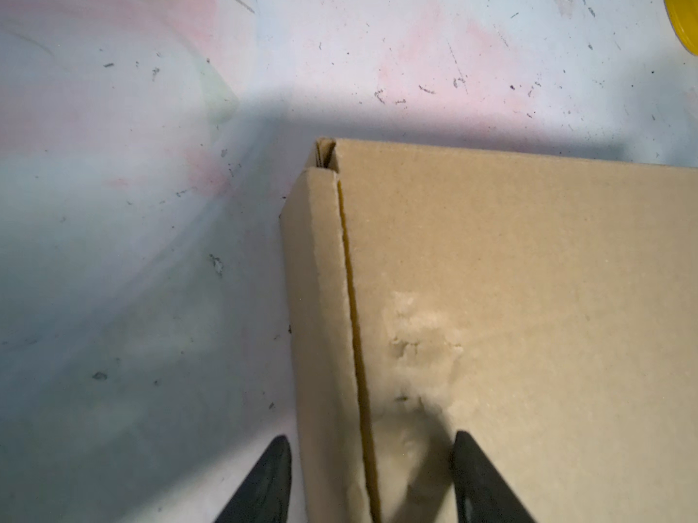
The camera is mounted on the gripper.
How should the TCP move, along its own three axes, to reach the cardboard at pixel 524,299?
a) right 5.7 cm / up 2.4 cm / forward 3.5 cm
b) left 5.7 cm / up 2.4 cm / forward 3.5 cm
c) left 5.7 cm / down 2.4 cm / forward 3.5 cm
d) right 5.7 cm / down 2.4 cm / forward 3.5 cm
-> a)
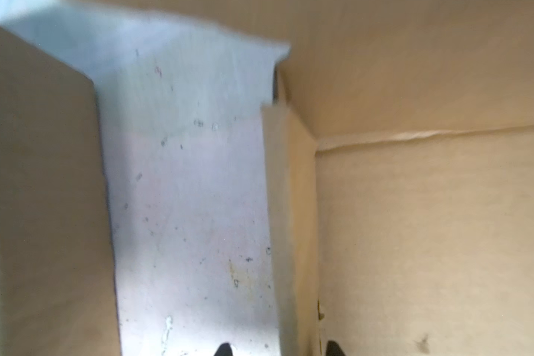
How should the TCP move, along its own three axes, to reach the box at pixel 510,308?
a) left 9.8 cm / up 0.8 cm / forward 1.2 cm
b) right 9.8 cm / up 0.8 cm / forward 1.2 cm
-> b)
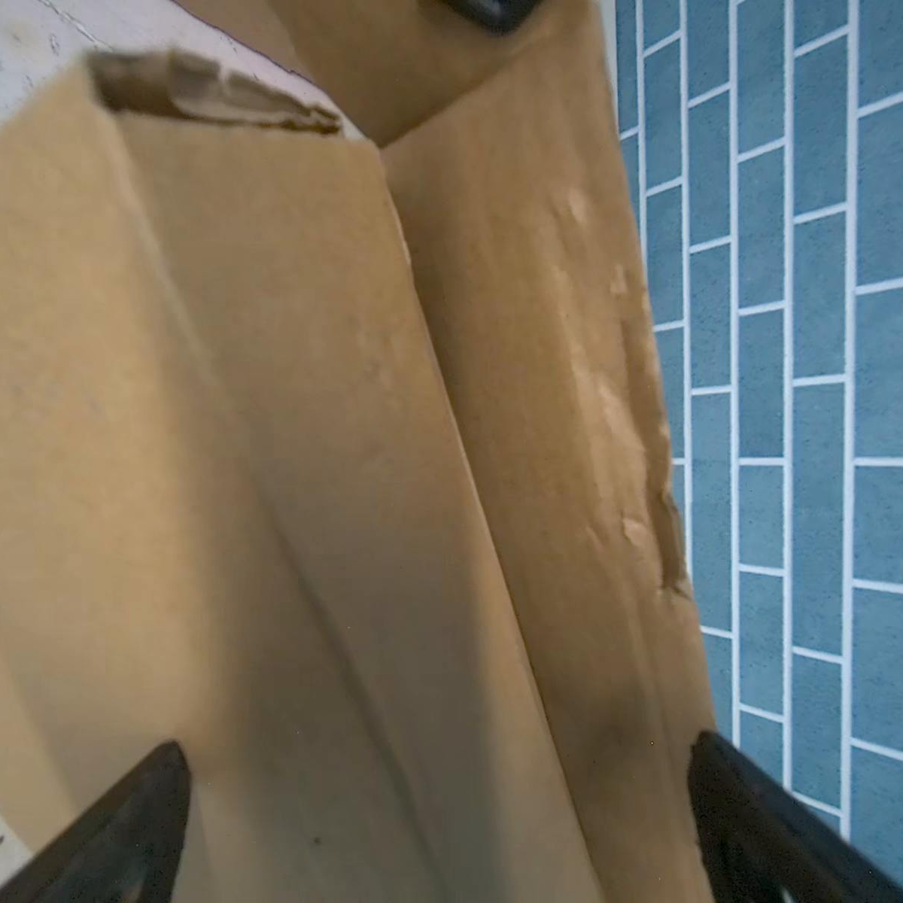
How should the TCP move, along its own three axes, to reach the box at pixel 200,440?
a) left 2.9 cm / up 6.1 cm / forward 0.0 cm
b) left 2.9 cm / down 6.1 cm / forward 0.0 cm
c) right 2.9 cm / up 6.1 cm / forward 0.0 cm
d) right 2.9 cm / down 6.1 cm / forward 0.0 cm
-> a)
